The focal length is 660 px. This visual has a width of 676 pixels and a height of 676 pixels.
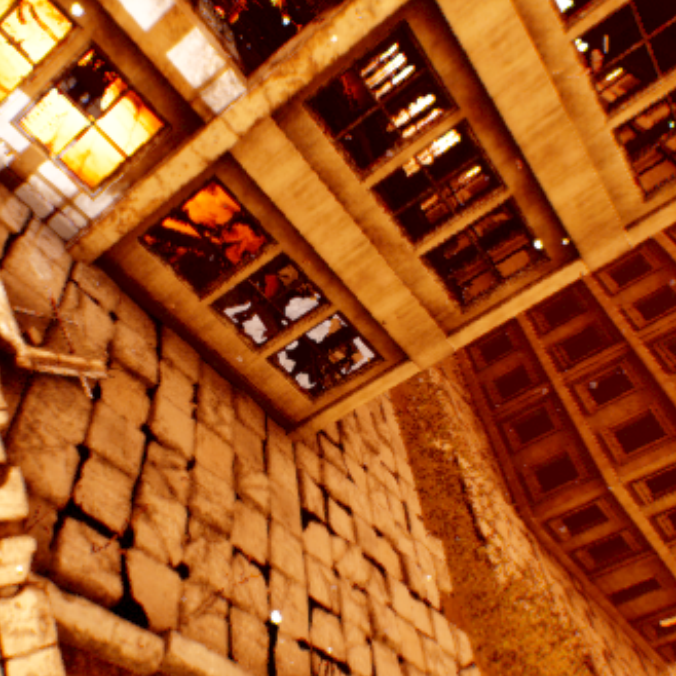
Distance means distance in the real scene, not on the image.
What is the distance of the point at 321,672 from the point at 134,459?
392 centimetres

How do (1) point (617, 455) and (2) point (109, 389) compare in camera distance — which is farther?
(1) point (617, 455)

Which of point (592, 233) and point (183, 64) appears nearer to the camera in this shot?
point (183, 64)

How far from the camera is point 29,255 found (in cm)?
824

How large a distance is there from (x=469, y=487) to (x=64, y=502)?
1495 centimetres

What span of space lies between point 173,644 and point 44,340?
376 cm

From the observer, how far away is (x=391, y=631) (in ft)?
35.5

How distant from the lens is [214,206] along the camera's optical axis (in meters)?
12.9

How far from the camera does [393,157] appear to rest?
912 cm

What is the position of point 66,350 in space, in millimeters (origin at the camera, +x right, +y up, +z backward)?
(-3292, -166, -7746)

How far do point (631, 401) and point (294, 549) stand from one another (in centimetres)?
1843

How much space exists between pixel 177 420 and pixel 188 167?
3.39m

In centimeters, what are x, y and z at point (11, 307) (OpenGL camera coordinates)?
(-363, 33, -709)

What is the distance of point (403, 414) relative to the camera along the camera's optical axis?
1913cm

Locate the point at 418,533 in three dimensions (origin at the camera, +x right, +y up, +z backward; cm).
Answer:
(177, -444, -1472)

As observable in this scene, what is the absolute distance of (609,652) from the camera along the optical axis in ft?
77.9

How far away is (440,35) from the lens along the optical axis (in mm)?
8229

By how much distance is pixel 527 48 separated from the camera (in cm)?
832

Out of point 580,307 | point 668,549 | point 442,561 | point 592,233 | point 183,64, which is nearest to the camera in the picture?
point 183,64

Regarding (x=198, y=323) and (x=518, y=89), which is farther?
(x=198, y=323)

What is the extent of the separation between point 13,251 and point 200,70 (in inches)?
126

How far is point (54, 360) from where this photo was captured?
704 cm

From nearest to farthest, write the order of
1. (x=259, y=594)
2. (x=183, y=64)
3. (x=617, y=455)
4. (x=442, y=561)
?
(x=183, y=64) < (x=259, y=594) < (x=442, y=561) < (x=617, y=455)
